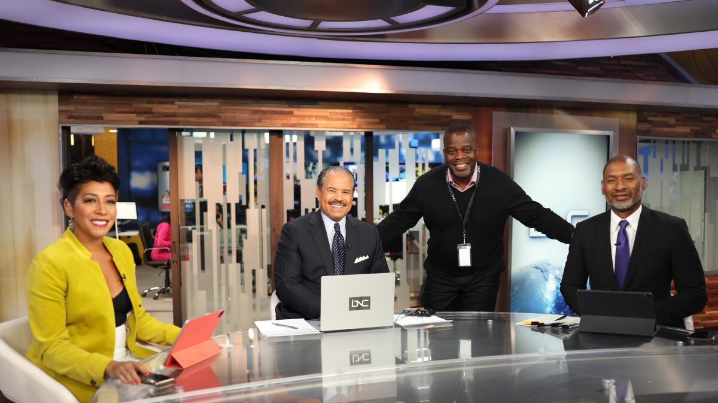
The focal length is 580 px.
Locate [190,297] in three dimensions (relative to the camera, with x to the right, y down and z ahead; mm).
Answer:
(-1592, 910, 5438)

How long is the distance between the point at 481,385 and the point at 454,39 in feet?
11.0

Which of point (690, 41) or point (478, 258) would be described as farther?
point (690, 41)

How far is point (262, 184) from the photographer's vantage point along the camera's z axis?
18.1 ft

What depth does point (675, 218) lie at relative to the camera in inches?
110

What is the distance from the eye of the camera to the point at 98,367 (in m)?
1.87

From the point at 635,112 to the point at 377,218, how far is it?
3031mm

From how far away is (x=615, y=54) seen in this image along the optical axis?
4.96 m

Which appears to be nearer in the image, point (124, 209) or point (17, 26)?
point (17, 26)

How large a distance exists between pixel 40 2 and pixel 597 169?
5.24 meters

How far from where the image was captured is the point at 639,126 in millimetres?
6227

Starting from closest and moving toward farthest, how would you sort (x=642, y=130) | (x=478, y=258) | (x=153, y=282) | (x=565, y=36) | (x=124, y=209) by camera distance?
(x=478, y=258) → (x=565, y=36) → (x=642, y=130) → (x=124, y=209) → (x=153, y=282)

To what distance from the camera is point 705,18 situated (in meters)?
4.06

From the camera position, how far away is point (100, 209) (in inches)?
85.1

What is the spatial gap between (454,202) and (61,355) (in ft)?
7.70

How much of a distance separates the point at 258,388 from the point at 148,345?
0.94 metres

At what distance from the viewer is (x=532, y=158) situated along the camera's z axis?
5.88m

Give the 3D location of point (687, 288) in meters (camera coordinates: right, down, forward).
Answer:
(1.54, 0.41, 2.71)

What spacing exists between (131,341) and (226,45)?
3.19m

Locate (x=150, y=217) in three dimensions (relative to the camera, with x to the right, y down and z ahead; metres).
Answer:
(-4.03, 0.30, 11.13)

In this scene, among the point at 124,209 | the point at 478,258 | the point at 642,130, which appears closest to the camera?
the point at 478,258

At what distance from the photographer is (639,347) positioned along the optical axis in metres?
2.12

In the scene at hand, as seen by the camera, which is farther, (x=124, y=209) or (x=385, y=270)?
(x=124, y=209)
